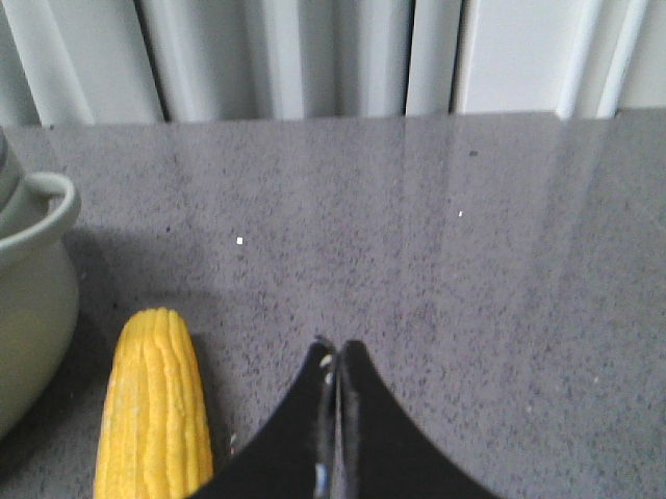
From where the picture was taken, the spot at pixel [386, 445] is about 7.3 centimeters away.
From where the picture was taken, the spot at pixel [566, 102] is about 60.6 centimeters away.
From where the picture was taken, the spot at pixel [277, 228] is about 43.8 centimeters away.
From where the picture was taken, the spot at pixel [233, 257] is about 40.8 centimeters away.
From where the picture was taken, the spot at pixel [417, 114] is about 62.9 centimeters away.
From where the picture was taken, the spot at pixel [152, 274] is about 39.2 centimeters away.
